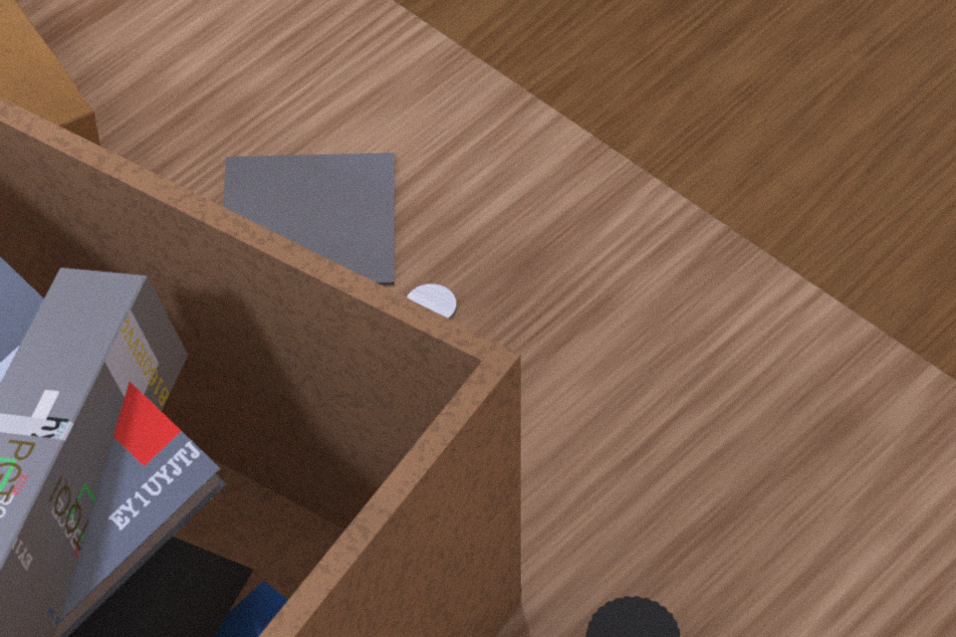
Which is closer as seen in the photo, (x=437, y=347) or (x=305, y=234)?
(x=437, y=347)

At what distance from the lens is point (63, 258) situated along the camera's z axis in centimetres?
114.4

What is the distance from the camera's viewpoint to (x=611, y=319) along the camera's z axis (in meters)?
1.24

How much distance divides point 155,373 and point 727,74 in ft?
4.97

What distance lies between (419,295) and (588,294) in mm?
78

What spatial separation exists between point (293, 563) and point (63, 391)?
7.50 inches

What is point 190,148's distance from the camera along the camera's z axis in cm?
131.4

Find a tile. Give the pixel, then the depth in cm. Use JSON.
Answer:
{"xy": [322, 205], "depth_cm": 128.7}

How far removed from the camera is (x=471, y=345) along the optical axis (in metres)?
1.02

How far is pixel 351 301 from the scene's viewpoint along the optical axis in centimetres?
103.7

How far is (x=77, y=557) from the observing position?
1.00 m

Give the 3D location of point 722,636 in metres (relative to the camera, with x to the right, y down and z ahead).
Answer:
(0.102, 0.133, 1.136)

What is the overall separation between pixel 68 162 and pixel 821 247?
135.6cm

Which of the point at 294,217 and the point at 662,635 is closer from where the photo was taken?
the point at 662,635

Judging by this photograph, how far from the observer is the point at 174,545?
40.88 inches

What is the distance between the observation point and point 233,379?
3.716ft

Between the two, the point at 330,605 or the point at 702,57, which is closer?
the point at 330,605

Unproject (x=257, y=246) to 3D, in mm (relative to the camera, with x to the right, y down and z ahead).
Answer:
(-85, -28, 1050)
